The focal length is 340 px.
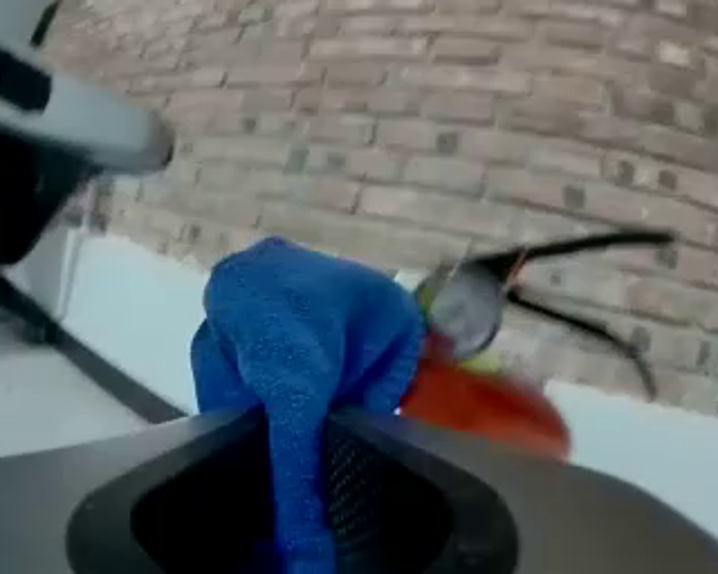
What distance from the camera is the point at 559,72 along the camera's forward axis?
44.4cm

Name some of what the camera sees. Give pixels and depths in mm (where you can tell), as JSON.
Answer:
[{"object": "fire extinguisher", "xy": [490, 397]}, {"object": "cloth", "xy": [297, 339], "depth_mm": 103}, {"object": "brick wall", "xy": [490, 57], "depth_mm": 471}]

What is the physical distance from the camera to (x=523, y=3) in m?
0.450

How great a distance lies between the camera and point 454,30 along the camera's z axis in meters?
0.483

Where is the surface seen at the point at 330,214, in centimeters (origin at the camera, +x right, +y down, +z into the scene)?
(-4.5, -11.9, 54.3)

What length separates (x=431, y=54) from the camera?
495 mm

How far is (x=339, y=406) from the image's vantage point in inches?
4.17

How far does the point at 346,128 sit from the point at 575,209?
37.8 cm

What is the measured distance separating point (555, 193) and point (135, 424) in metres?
0.844

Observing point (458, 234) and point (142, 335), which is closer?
point (458, 234)

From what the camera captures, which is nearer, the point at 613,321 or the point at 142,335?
the point at 613,321

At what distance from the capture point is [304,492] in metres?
0.101

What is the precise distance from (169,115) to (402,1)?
565 mm

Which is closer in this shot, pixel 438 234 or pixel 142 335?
pixel 438 234

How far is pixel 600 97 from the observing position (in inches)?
16.93

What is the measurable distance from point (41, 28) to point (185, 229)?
4.987ft

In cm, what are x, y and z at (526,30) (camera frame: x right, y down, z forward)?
(29.6, -41.2, 45.3)

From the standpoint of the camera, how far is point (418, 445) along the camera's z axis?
3.25 inches
